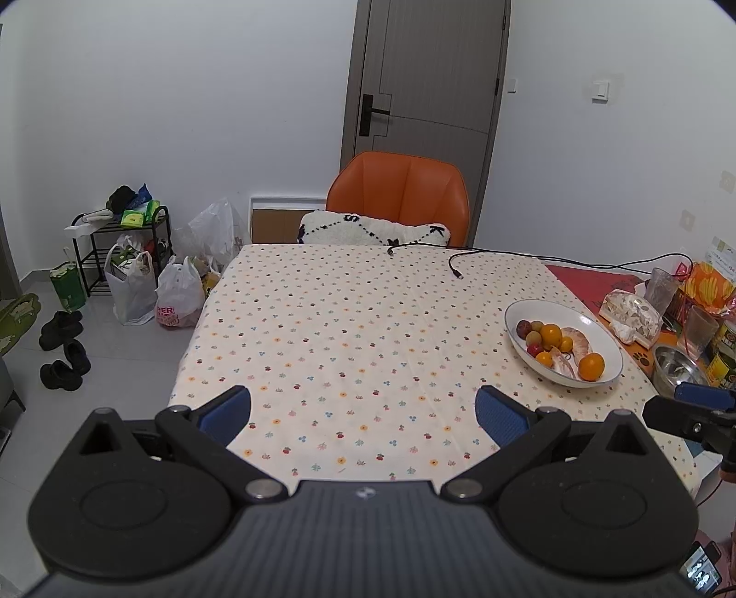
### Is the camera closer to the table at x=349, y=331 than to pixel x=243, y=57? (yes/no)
Yes

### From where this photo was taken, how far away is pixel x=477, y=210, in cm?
201.6 centimeters, roughly.

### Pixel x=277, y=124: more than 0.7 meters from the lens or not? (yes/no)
Yes

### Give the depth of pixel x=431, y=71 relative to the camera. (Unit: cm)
Estimated at 153.0 centimeters.

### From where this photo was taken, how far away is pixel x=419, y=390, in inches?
I'd estimate 15.3 inches.

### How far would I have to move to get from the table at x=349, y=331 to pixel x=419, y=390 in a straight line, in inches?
Just about 5.4 inches.

